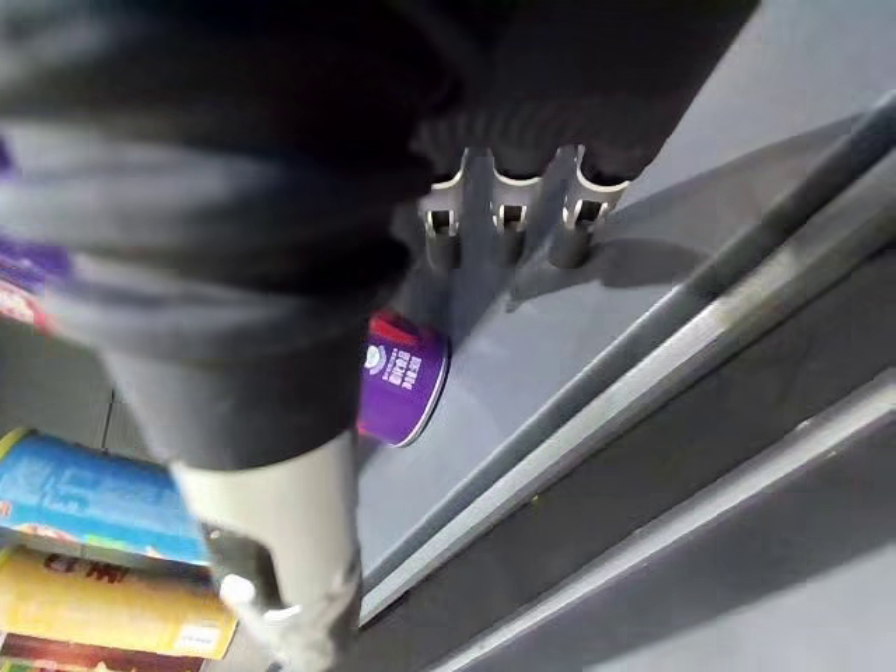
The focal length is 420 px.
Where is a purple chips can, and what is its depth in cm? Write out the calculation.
Location: (406, 364)
Edges: (391, 444), (413, 325)
Size in the image = sqrt((413 - 391)**2 + (444 - 325)**2) = 121 px
True size ~ 6.6 cm
Depth = focal length * true size / size in the image = 420 * 6.6 / 121 = 22.9 cm
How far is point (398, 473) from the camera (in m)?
0.252
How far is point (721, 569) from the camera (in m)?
0.129
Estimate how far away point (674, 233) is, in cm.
13.5
